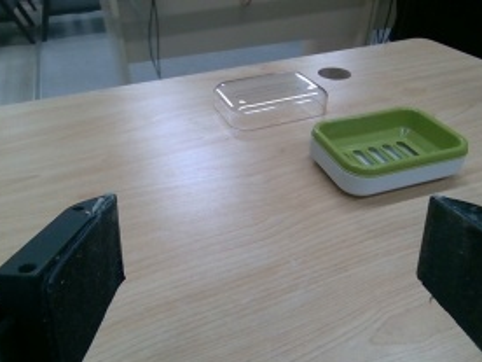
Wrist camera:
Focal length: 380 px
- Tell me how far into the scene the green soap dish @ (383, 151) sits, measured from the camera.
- Roughly 38.8 centimeters.
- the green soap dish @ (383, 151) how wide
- Probably around 13.5 centimeters.
